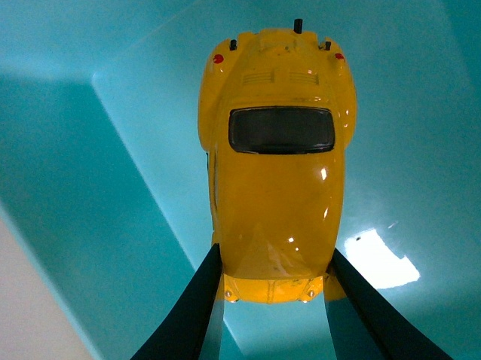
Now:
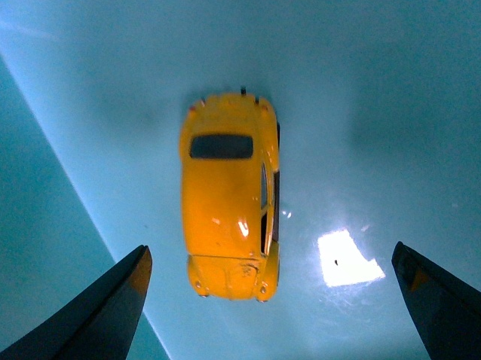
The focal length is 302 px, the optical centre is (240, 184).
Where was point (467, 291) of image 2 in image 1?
on the gripper
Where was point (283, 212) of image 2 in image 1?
hidden
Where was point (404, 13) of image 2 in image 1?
[400, 43]
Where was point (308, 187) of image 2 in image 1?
hidden
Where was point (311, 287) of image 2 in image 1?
hidden
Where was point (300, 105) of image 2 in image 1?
hidden
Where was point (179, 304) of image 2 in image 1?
hidden
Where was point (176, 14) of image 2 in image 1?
hidden
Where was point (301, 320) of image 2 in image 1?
hidden
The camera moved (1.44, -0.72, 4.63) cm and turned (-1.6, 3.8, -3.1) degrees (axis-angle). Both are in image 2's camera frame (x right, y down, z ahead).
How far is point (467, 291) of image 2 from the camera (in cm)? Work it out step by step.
In image 1: it moves with the camera, so can't triangulate
Depth by eye ≈ 7.7 cm
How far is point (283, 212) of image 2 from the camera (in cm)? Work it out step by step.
In image 1: hidden, so can't triangulate
Depth by eye ≈ 15.9 cm
